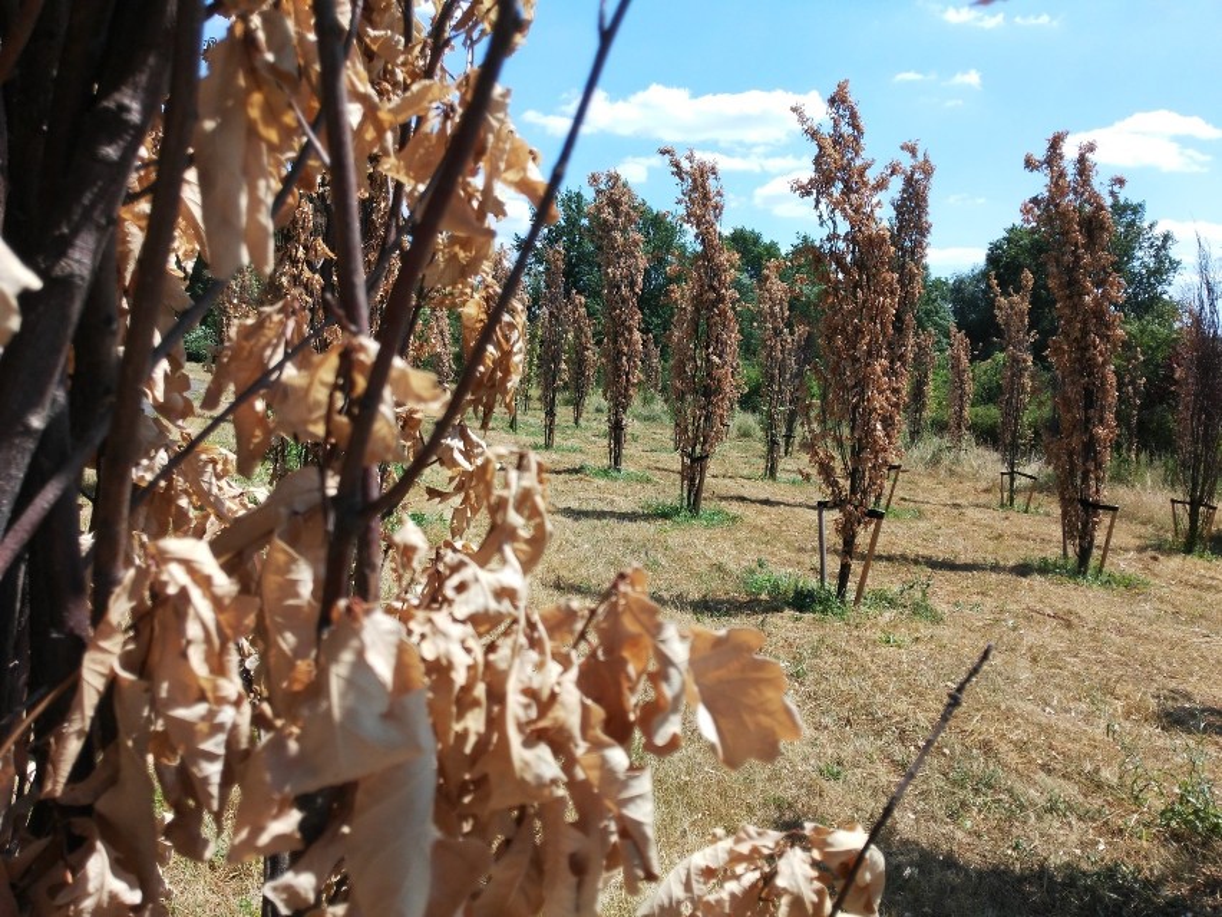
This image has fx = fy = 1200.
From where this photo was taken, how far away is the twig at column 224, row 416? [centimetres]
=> 57
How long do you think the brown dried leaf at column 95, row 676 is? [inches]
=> 4
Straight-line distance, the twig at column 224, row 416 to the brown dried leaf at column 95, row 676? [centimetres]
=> 13
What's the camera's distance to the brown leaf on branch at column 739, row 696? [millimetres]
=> 544
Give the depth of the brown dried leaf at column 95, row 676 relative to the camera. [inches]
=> 21
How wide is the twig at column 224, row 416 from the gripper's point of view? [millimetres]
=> 5
